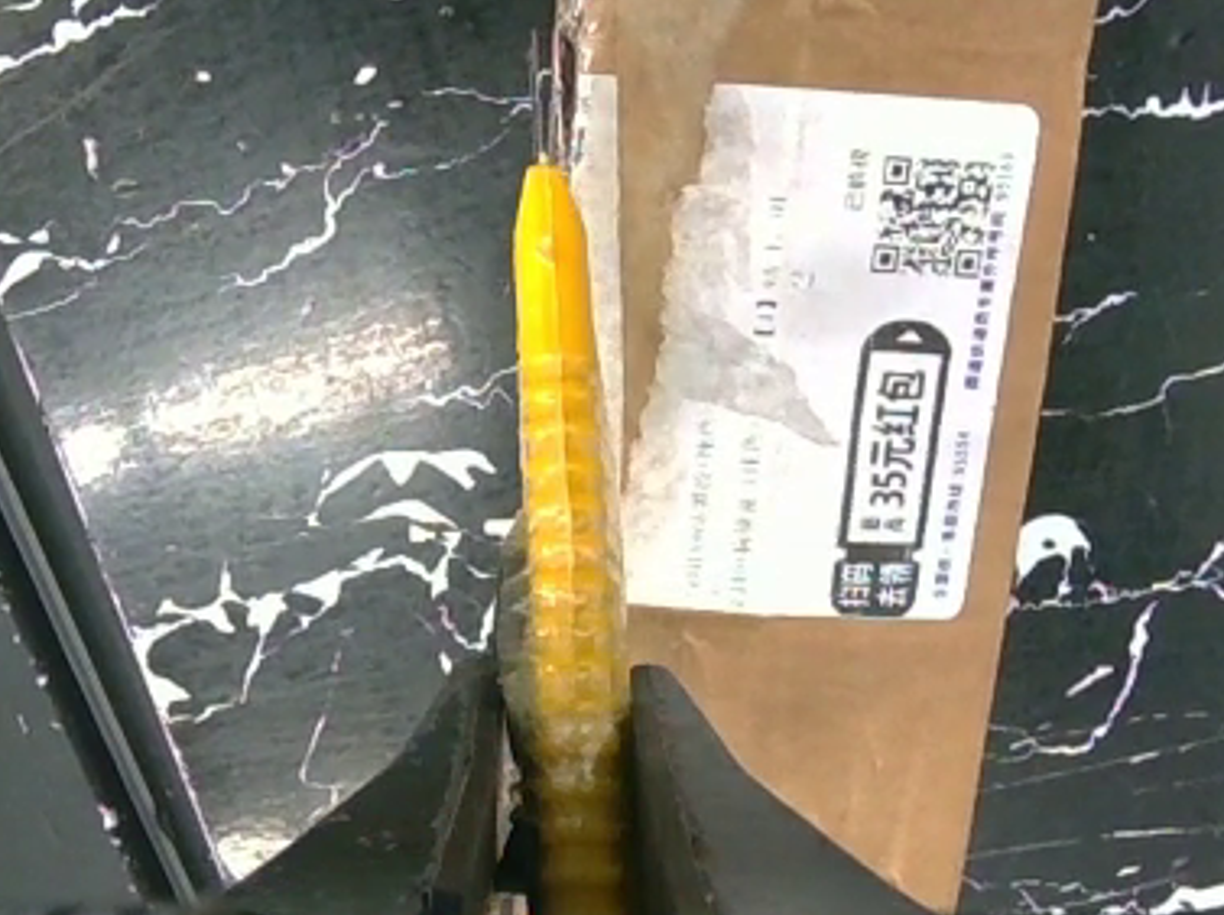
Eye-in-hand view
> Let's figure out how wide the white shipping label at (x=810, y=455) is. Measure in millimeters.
49
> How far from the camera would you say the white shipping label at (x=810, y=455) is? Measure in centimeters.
18.5
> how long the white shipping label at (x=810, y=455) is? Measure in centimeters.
7.5
